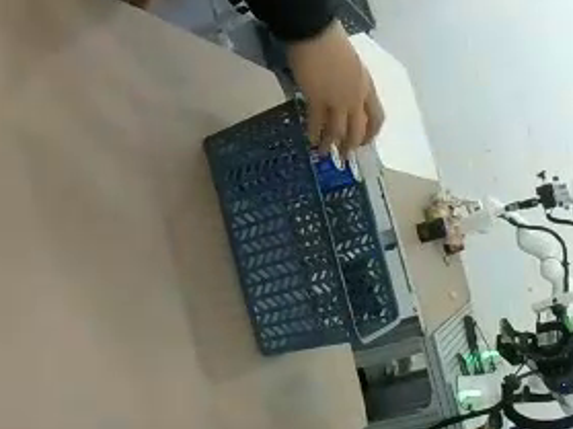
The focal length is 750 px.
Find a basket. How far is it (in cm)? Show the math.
Position in the image: (304, 232)
Edge pixels: (270, 111), (332, 343)
Size in the image = √((332 - 270)² + (343 - 111)²) = 240 px
Real size ≈ 26.6 cm
Depth = focal length · real size / size in the image = 750 · 26.6 / 240 = 83.1 cm
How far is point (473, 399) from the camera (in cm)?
257.6
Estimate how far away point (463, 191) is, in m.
3.703
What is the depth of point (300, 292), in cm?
81.9
